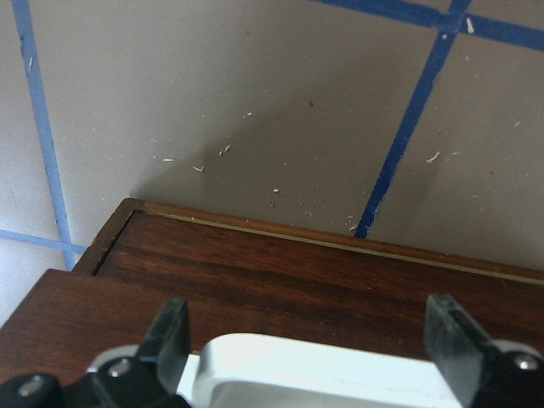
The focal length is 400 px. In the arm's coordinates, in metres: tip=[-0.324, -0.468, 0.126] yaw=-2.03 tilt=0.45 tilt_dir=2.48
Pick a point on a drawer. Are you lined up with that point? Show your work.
Drawer: at (280, 281)
Where the gripper would land: (318, 143)
Gap right in the image ≈ -0.020 m
Gap up in the image ≈ -0.077 m
Image right, in the arm's axes = (cos(yaw), sin(yaw)) = (cos(-2.03), sin(-2.03)) = (-0.443, -0.896)
Image up, in the arm's axes = (-sin(yaw), cos(yaw)) = (0.896, -0.443)
Move = gap right × image right + gap up × image up = -0.020 × (-0.443, -0.896) + (-0.077) × (0.896, -0.443) = (-0.060, 0.052) m
Target = tip + move = (-0.324, -0.468) + (-0.060, 0.052) = (-0.384, -0.416) m
Distance to move = √((-0.060)² + 0.052²) = 0.079 m
Lined up (within 0.02 m)? 0.079 ≥ 0.02, so no
